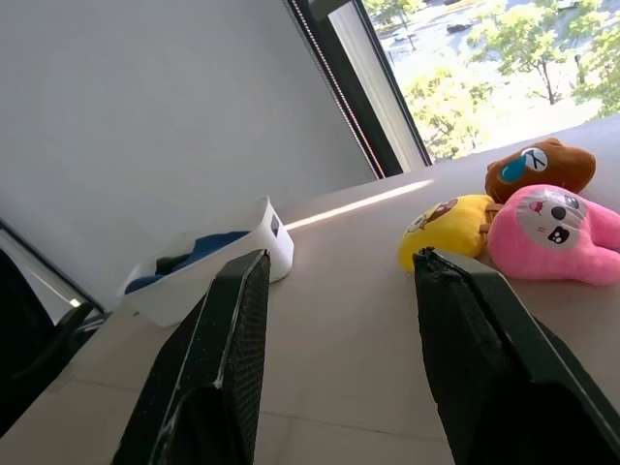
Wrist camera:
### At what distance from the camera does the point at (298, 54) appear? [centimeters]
74.0 cm

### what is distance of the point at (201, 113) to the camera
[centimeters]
84.7 cm

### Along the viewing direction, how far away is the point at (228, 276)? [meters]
0.079 m

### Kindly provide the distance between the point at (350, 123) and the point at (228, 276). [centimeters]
69.5 cm

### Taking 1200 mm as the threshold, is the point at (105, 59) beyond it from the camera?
no

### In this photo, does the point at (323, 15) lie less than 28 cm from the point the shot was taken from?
no

